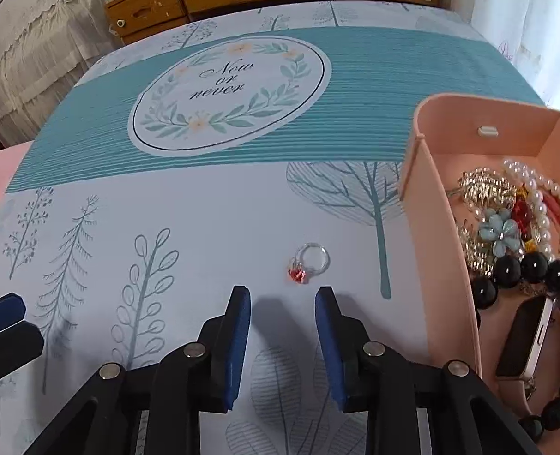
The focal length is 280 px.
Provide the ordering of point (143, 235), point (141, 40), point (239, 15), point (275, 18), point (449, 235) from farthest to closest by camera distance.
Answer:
point (141, 40) → point (239, 15) → point (275, 18) → point (143, 235) → point (449, 235)

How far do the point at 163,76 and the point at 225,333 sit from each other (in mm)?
310

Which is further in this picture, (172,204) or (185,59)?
(185,59)

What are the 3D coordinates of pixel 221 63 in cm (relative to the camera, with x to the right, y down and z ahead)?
(-6.3, -17.7, 26.4)

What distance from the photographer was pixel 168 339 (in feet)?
0.433

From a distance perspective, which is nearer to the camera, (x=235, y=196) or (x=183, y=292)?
(x=183, y=292)

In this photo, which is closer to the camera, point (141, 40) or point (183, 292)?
point (183, 292)

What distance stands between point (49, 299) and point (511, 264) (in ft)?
0.944

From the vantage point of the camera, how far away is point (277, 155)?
18.0 centimetres

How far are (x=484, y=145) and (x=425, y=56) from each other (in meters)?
0.146

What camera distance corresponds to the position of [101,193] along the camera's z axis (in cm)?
19.7

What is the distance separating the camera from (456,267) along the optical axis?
0.083 m

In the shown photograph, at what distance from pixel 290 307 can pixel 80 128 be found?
0.327 m

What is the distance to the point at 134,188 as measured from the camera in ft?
0.623

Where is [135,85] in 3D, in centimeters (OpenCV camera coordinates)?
(-17.8, -17.6, 28.5)

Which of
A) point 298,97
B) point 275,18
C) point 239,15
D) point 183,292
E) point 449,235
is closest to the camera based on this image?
point 449,235

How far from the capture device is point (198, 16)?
0.761 metres

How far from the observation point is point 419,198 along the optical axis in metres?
0.120

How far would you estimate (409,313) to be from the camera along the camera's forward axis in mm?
120

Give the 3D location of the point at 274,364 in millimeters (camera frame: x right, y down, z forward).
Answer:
(-2, 63, 119)

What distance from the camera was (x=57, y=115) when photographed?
0.319 meters

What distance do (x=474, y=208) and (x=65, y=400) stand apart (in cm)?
27.7

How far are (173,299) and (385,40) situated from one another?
12.43 inches
